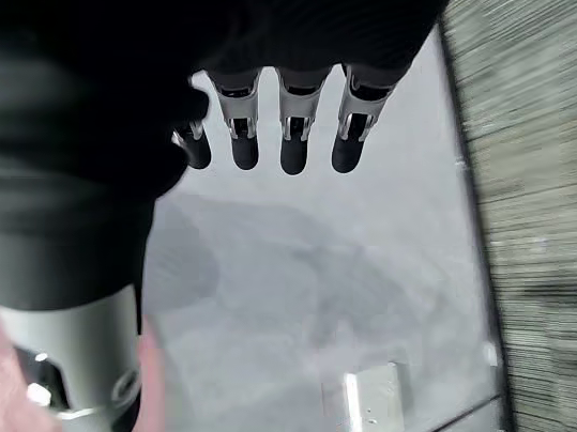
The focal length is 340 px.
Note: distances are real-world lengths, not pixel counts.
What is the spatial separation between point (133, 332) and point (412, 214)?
560 millimetres

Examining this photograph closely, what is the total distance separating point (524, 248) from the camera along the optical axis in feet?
2.08

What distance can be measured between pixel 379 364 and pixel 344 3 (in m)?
0.49

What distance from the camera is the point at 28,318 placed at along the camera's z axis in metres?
0.06

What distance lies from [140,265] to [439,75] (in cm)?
76.4

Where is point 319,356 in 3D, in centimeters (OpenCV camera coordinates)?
(3.9, 17.7, 41.5)

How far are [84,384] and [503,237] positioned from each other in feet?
2.43

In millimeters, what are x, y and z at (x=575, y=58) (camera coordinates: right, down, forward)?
(471, -258, 604)

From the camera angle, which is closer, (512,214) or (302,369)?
(302,369)

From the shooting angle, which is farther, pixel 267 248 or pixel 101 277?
pixel 267 248

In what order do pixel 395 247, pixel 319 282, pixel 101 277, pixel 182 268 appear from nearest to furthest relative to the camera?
pixel 101 277 < pixel 182 268 < pixel 319 282 < pixel 395 247

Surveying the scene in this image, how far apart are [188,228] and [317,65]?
27.9 centimetres

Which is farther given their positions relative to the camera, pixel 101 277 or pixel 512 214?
pixel 512 214

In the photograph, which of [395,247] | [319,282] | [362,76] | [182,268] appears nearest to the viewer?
[362,76]

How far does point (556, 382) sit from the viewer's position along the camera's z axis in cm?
58.1

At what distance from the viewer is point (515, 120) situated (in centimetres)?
66.2

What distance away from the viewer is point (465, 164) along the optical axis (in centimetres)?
70.8

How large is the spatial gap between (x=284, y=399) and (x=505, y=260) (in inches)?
20.21

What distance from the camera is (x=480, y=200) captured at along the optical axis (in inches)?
27.35

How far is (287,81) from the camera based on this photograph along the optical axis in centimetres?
13.1

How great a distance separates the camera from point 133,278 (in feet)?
0.23

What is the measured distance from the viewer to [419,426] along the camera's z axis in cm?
50.4

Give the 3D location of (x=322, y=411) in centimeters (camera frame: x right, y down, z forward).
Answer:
(4.2, 24.2, 40.3)
